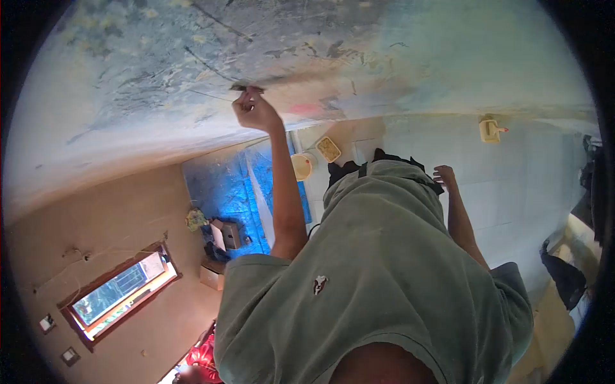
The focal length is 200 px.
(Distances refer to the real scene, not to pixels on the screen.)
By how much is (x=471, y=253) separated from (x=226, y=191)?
187.9 centimetres

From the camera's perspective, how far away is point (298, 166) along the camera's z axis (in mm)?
1338

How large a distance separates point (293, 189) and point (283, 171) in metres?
0.045

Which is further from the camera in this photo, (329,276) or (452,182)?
(452,182)

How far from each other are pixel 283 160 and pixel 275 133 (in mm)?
61

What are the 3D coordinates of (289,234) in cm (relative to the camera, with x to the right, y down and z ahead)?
(-3.2, 7.6, 39.1)

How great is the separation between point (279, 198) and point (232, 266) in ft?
0.566

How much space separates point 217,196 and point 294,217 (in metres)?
1.691

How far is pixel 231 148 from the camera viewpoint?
1.630 meters

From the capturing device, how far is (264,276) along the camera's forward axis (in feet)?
0.848

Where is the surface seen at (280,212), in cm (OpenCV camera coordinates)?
(-4.9, 3.4, 40.1)

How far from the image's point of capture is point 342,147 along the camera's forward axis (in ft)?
4.430

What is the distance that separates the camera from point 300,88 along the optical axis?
461 mm

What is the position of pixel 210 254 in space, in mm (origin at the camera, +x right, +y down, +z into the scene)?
(-1250, 764, 2312)

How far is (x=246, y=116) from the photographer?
0.384 meters

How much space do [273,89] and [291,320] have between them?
0.472m

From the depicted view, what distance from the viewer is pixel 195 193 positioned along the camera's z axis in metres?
1.977

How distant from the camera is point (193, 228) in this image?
2.006m

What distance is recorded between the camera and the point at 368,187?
39.2cm
